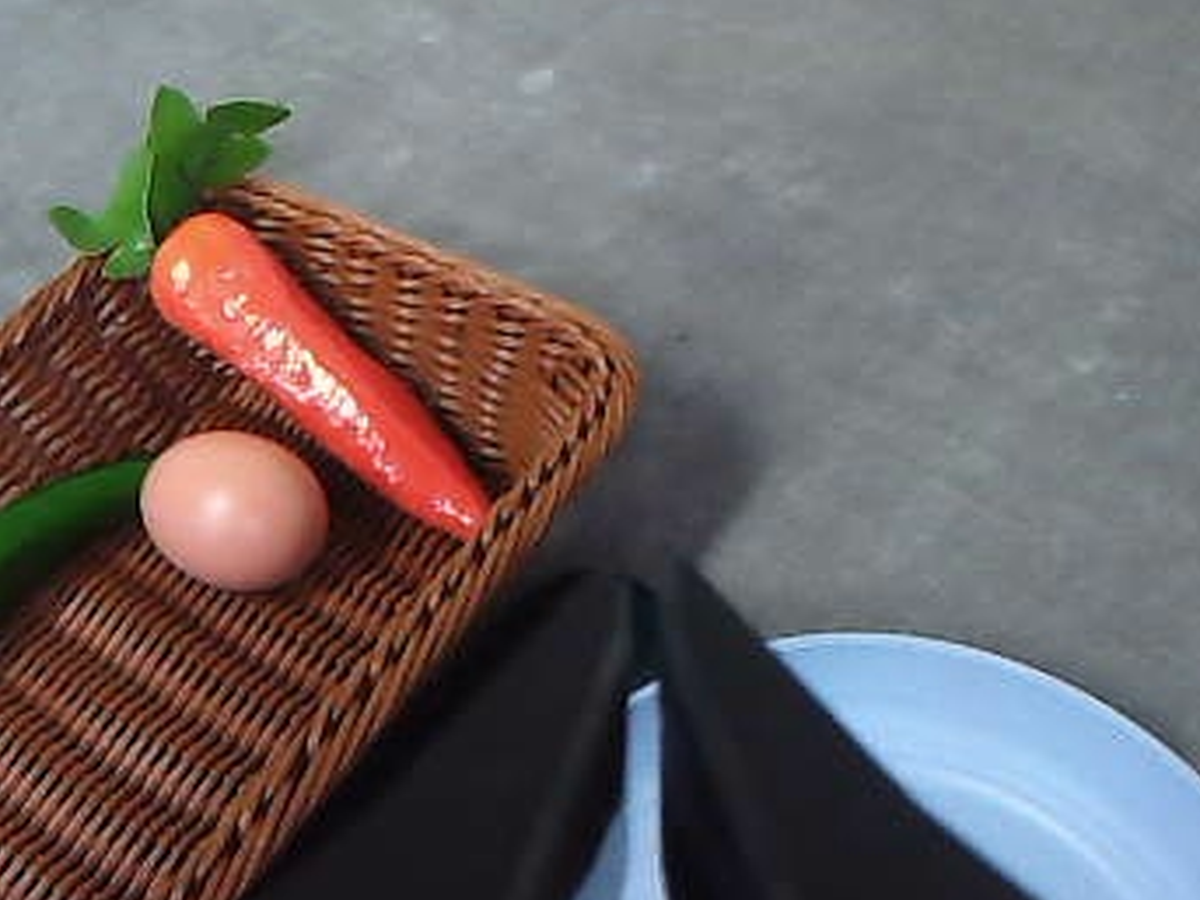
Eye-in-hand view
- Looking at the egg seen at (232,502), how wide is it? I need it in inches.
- About 2.0 in.
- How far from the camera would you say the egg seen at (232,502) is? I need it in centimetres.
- About 44.0 cm.
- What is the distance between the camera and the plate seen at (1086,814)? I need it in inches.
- About 14.8 in.
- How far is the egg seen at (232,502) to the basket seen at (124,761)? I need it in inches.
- About 2.9 in.
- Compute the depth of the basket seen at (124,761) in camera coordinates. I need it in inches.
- About 16.8 in.
